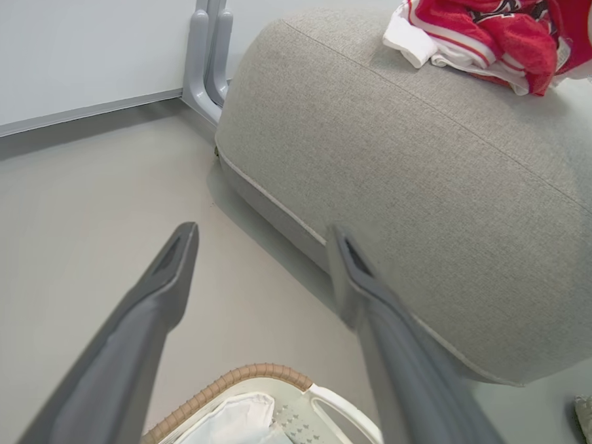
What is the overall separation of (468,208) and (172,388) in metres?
0.407

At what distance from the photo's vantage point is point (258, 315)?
1.622ft

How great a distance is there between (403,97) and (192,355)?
41.6 cm

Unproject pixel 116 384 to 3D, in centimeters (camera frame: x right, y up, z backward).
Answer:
(-3.5, -3.2, -5.6)

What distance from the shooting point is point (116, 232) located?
1.626 feet

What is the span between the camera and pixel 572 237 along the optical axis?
332 millimetres

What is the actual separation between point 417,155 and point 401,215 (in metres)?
0.070

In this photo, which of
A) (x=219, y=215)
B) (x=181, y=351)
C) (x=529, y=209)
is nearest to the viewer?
(x=529, y=209)

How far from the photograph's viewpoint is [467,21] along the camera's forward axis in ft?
1.226

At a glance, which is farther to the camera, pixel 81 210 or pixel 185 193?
pixel 185 193

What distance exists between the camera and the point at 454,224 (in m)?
0.370

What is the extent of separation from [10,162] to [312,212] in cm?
54.7

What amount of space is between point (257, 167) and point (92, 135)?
15.94 inches

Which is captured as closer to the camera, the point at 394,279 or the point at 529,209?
the point at 529,209

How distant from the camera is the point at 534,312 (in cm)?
35.5

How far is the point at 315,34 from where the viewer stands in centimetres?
41.8

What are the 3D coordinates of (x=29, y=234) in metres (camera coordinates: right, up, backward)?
(-0.409, -0.018, -0.433)

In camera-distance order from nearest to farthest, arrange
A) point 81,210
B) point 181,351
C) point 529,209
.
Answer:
1. point 529,209
2. point 181,351
3. point 81,210

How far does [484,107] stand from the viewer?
0.374m

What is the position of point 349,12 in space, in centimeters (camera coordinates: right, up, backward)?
(7.2, 28.7, -45.8)

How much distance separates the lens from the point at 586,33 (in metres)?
0.356

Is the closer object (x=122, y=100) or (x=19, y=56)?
(x=19, y=56)

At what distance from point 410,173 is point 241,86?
0.270 meters
